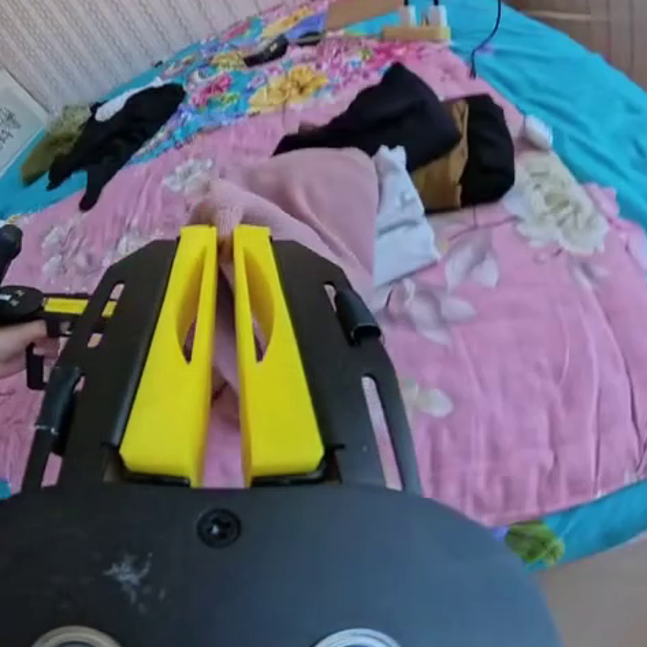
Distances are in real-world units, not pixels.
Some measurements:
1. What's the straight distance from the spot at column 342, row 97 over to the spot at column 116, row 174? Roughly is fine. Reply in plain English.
Roughly 57 cm in a straight line.
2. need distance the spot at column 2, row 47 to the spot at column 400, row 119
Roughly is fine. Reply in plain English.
I'd say 202 cm.
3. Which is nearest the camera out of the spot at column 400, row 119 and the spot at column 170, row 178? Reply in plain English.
the spot at column 400, row 119
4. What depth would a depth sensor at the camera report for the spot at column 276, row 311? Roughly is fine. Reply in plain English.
About 9 cm from the camera.
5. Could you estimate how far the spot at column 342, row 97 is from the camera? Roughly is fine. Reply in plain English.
65 cm.
